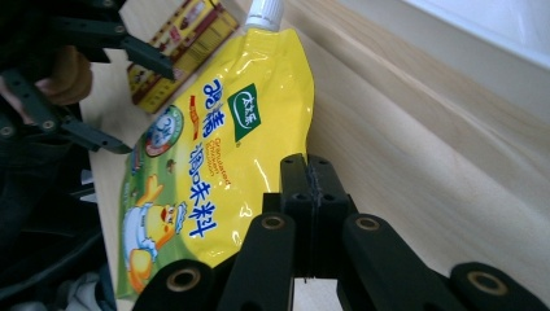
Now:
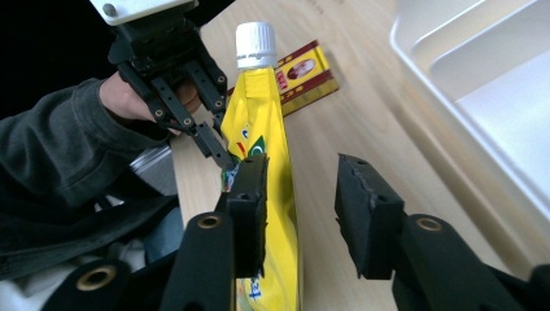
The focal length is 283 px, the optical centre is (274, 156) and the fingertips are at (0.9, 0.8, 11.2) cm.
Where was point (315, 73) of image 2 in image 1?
[206, 12]
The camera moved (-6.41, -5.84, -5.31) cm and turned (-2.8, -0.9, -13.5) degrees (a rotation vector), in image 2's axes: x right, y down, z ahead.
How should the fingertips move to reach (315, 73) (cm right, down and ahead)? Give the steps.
Match in image 1: (206, 12)
Lens distortion: small
With the camera's turn undone = (206, 12) rotated by (2.8, 0.9, 13.5) degrees = (247, -17)
Shift in y = -17 - 73 = -90 px
Pixels from centre = -17 - 156 = -173 px
Depth = (focal length * move down - pixels from centre * move ahead) / shift = (283 * (-5.84) - (-173) * (-5.31)) / (-90) = (-1652.72 - 918.63) / (-90) = -2571.35 / (-90) = 28.6 cm
Right of the camera = (x - centre x) * depth / focal length = (315 - 274) * 28.6 / 283 = 4.1 cm
Down from the camera = (y - centre y) * depth / focal length = (73 - 156) * 28.6 / 283 = -8.4 cm
Offset = (right, down, depth) - fingertips = (4.1, -8.4, 28.6) - (0.9, 0.8, 11.2) = (3.2, -9.2, 17.4) cm
Is that point where the fingertips would close? no
